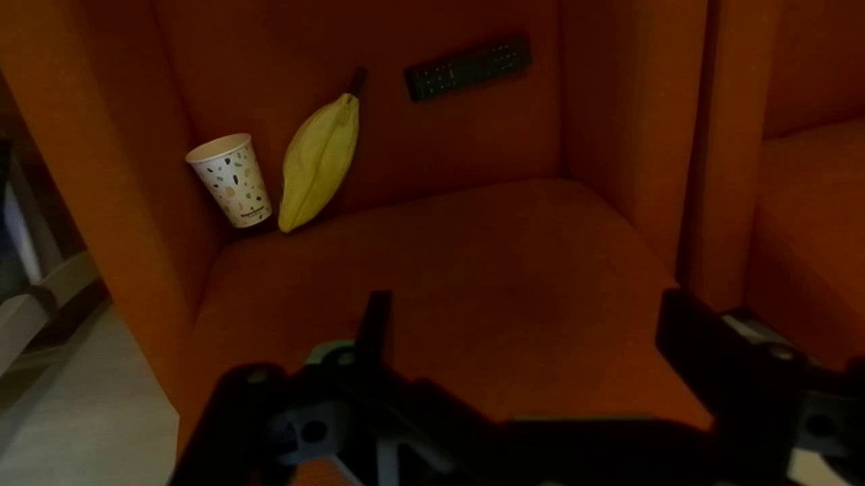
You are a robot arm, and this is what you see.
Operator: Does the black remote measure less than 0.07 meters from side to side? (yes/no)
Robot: yes
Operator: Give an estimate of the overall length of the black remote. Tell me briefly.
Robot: Roughly 0.183 meters at its longest.
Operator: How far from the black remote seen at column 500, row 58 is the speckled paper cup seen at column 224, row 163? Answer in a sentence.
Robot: That's roughly 0.408 meters.
